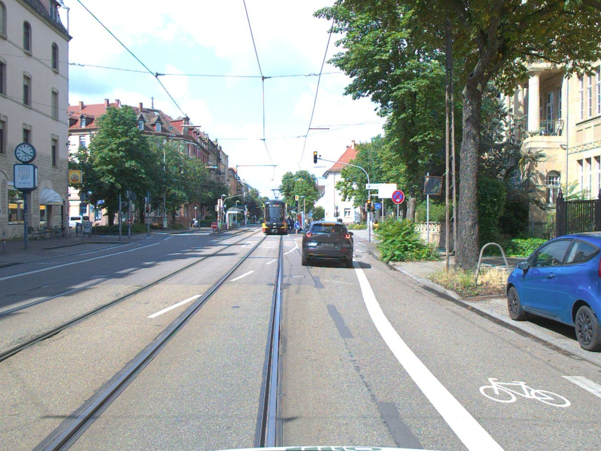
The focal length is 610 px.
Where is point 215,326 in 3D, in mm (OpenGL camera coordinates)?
(-1239, -1401, -8808)

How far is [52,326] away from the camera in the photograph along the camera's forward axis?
9.00 metres

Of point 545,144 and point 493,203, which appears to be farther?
point 545,144

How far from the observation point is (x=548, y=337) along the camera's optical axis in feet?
28.9

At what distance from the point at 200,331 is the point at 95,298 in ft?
14.7

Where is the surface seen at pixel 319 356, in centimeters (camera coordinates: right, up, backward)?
(22, -144, -698)

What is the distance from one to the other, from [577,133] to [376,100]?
11.0m

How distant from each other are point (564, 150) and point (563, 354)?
86.9 feet

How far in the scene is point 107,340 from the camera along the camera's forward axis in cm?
781

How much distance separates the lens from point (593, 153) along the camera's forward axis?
28.9m

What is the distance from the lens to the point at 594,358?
7521 mm

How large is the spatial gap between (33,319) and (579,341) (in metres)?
8.11

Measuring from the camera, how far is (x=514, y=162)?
3360cm

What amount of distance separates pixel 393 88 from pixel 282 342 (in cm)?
1897

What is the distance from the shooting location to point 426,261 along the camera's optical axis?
24.0 metres

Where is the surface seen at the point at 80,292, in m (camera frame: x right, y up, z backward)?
(-4.74, -1.37, -13.08)

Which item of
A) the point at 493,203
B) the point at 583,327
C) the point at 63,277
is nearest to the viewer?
the point at 583,327

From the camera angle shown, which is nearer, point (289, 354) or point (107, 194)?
point (289, 354)

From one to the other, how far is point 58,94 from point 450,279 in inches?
1572

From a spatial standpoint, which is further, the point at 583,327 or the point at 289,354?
the point at 583,327

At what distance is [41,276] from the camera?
17.1 m

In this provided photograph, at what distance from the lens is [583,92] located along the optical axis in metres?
30.1

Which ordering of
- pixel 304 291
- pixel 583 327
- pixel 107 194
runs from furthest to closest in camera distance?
1. pixel 107 194
2. pixel 304 291
3. pixel 583 327
